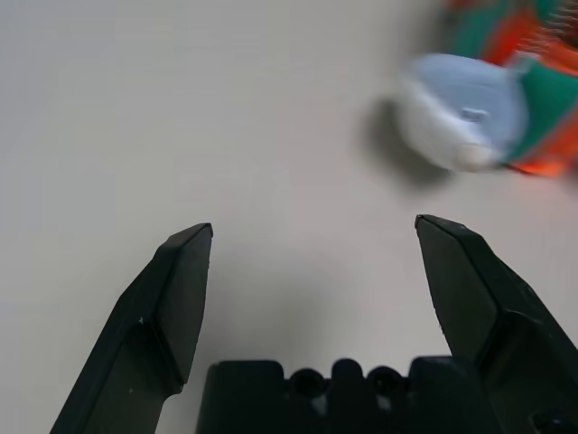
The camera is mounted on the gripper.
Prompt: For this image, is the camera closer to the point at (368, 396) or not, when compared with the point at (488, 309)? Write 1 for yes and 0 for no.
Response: 1

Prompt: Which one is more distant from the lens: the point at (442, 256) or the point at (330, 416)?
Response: The point at (442, 256).

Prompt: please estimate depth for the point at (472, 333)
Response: 0.088 metres.

